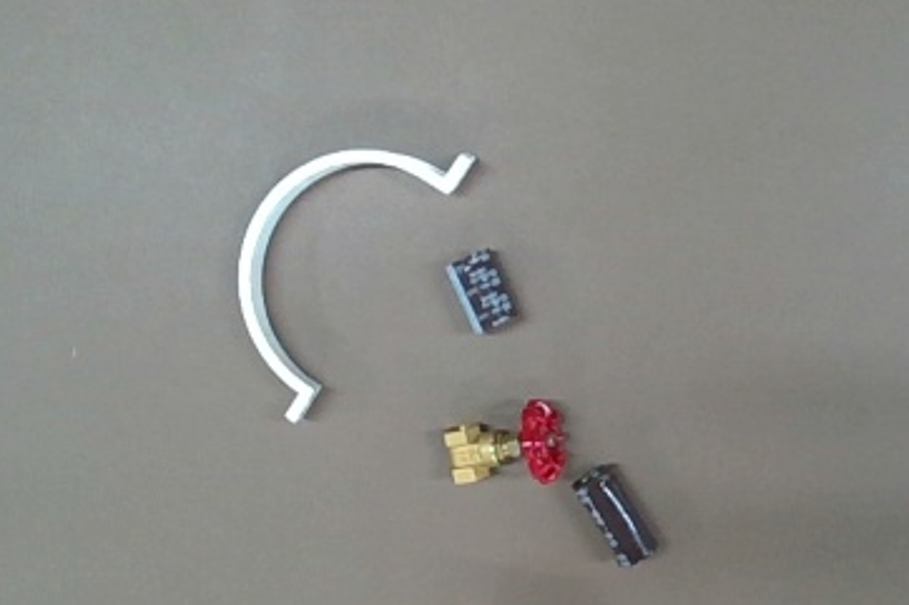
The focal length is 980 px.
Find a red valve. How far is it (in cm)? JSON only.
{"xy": [543, 435], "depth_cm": 58.8}
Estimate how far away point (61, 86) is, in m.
0.608
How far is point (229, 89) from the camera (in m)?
0.605
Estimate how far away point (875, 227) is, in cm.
60.7
